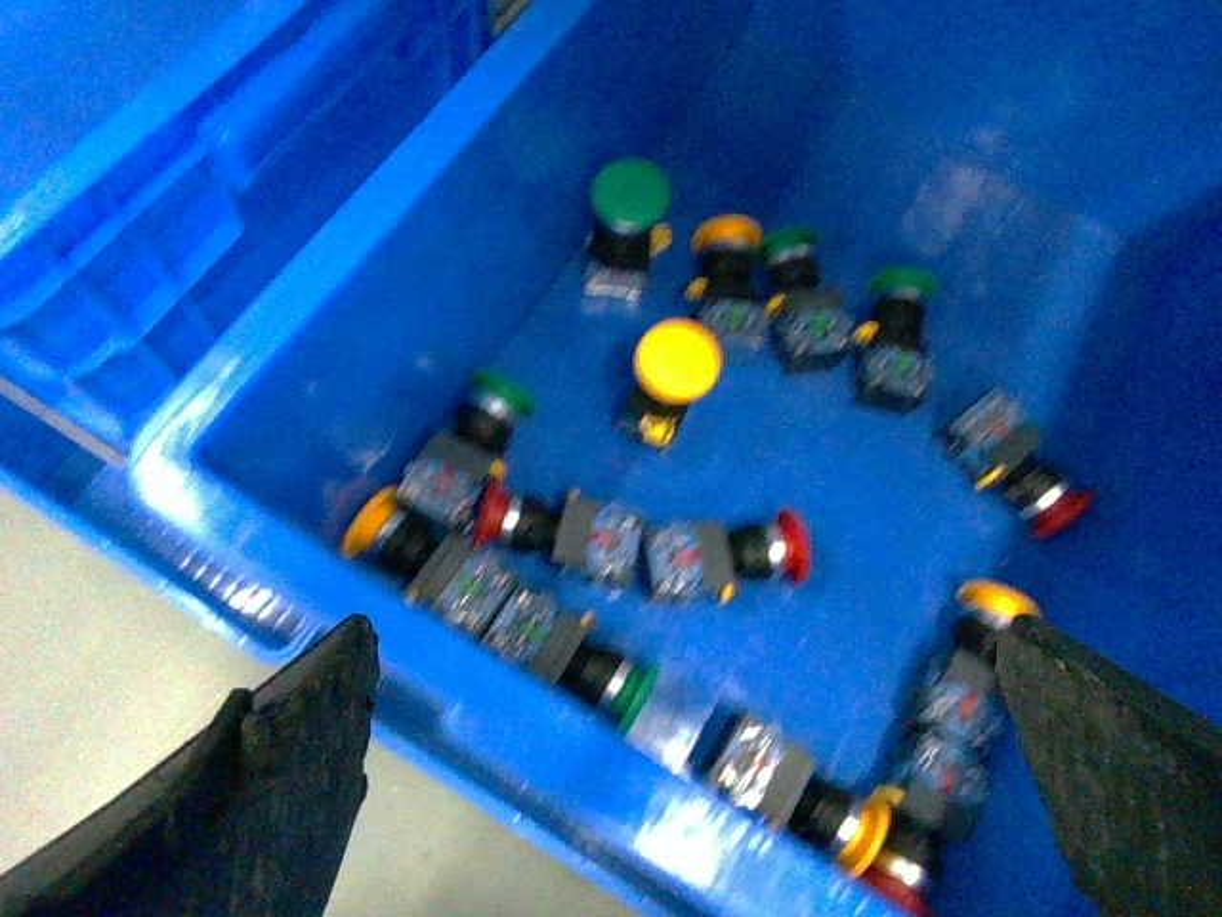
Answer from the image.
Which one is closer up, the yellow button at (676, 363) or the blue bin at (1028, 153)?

the yellow button

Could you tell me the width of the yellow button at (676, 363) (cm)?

around 3.9 centimeters

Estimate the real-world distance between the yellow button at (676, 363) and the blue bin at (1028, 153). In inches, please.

around 11.8 inches

